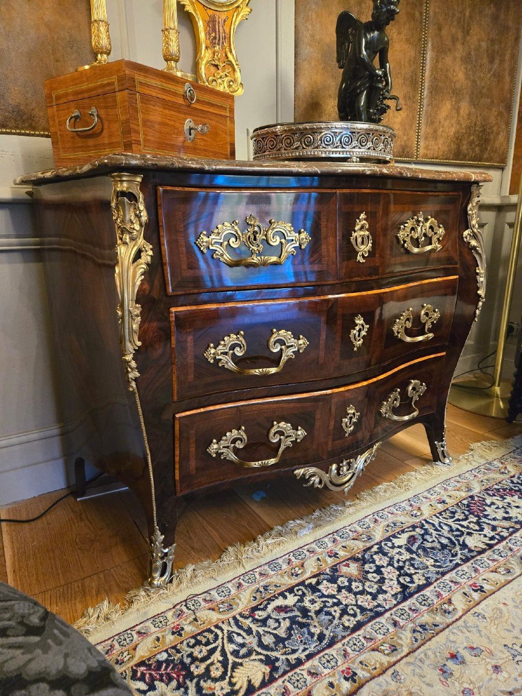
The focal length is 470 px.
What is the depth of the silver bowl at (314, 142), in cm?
115.6
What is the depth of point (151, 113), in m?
0.966
